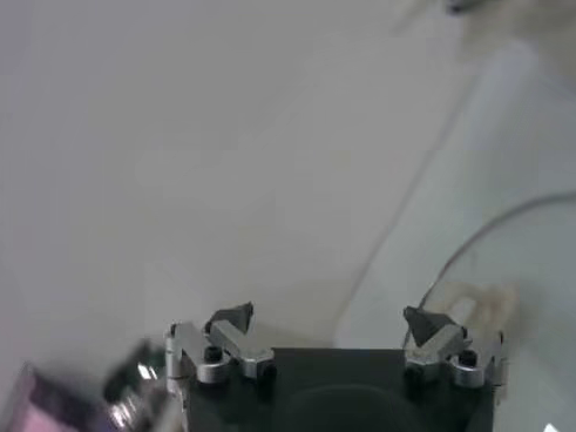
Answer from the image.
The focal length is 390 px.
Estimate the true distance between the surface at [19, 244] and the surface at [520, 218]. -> Estimated: 73.6 centimeters.
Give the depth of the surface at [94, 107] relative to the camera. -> Roughly 60.7 centimeters.
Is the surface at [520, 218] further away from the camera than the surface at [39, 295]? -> no
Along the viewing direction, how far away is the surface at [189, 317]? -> It's roughly 68.7 centimeters from the lens.
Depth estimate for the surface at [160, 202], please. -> 64.2 centimeters, roughly.
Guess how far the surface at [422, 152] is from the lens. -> It's 60.8 centimeters away.
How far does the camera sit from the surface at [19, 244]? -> The surface at [19, 244] sits about 66.8 centimeters away.
